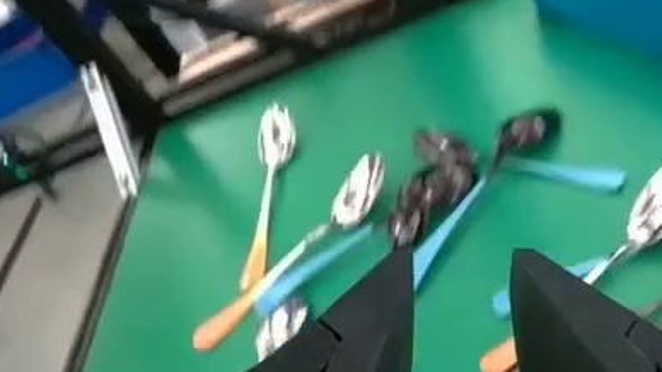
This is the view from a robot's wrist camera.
[request] Is it the spot at pixel [19, 263] or the spot at pixel [224, 234] that's closer to the camera?
[reply] The spot at pixel [224, 234]
[request] Which has the larger depth value, the spot at pixel [352, 265] or the spot at pixel [130, 314]?
[reply] The spot at pixel [130, 314]
[request] Along the viewing direction, how far away is the spot at pixel [403, 273]?
[reply] 9.2 cm
